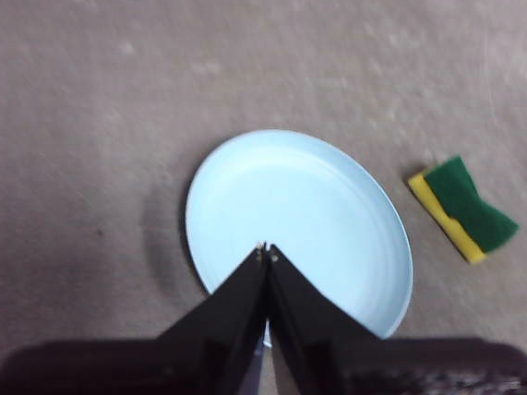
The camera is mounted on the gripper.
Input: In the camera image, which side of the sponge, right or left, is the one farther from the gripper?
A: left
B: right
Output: B: right
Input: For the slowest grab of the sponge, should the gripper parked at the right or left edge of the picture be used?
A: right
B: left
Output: B: left
